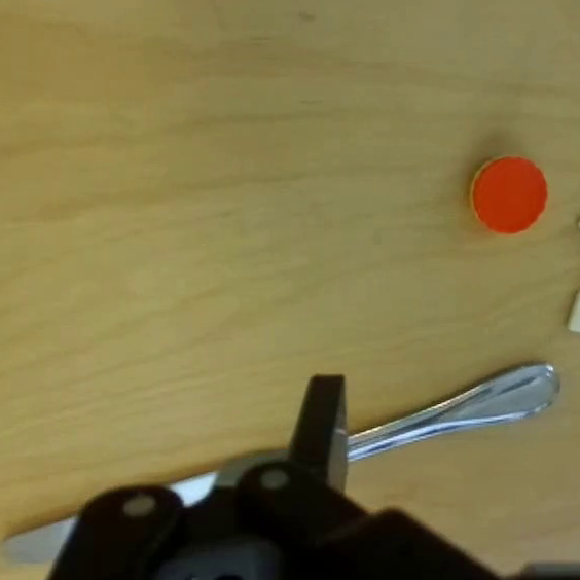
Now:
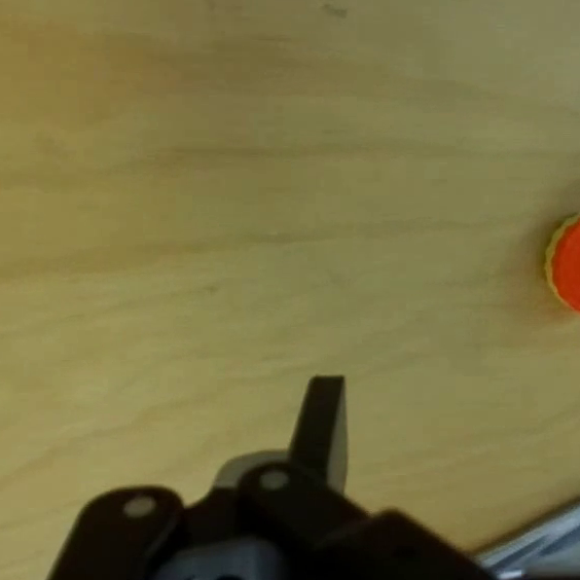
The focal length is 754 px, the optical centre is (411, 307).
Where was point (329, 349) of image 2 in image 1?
[310, 257]
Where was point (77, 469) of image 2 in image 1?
[139, 337]
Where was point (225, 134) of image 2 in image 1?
[232, 105]
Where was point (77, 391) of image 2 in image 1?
[138, 284]
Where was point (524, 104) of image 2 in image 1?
[450, 77]
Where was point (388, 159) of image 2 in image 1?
[348, 121]
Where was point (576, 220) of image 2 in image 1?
[490, 163]
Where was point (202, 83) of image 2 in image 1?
[215, 71]
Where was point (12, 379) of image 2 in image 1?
[95, 275]
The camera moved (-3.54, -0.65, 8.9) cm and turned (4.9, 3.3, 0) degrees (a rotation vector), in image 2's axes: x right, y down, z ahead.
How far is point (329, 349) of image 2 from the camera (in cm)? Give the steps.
In image 1: (310, 257)
Lens distortion: small
With the camera's turn undone = (310, 257) rotated by (-4.9, -3.3, 0) degrees = (266, 321)
Disparity in x = 266 - 329 = -63 px
Pixels from centre = 266 - 411 = -145 px
Depth = (focal length * move right - pixels from centre * move ahead) / disparity = (754 * (-3.54) - (-145) * 8.9) / (-63) = (-2669.16 - (-1290.5)) / (-63) = -1378.66 / (-63) = 21.9 cm
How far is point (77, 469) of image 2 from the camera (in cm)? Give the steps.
In image 1: (139, 337)
Lens distortion: small
With the camera's turn undone = (139, 337) rotated by (-4.9, -3.3, 0) degrees = (87, 403)
Disparity in y = 403 - 469 = -66 px
Pixels from centre = 403 - 307 = 96 px
Depth = (focal length * move down - pixels from centre * move ahead) / disparity = (754 * (-0.65) - 96 * 8.9) / (-66) = (-490.1 - 854.4) / (-66) = -1344.5 / (-66) = 20.4 cm
